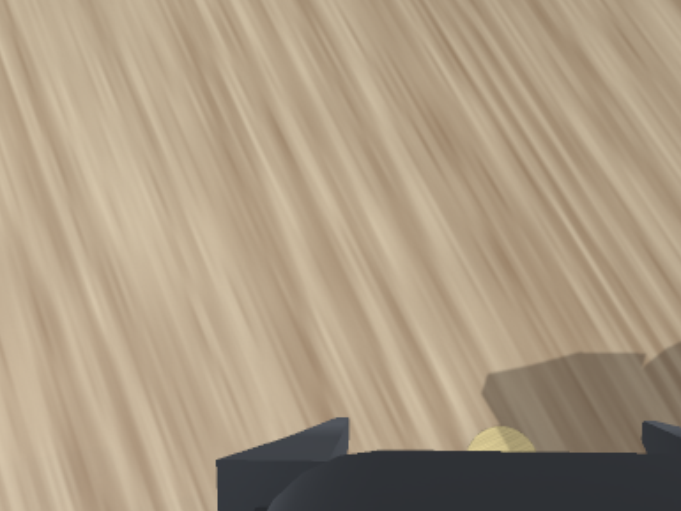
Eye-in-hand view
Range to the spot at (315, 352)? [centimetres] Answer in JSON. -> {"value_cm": 22.5}
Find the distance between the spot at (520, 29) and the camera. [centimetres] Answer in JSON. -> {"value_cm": 24.8}
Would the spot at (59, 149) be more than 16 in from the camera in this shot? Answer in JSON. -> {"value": false}
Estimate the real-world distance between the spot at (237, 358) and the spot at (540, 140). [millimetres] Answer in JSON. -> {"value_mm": 132}
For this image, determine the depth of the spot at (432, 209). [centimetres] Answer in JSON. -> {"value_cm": 23.4}
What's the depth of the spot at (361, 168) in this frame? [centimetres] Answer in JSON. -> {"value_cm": 24.1}
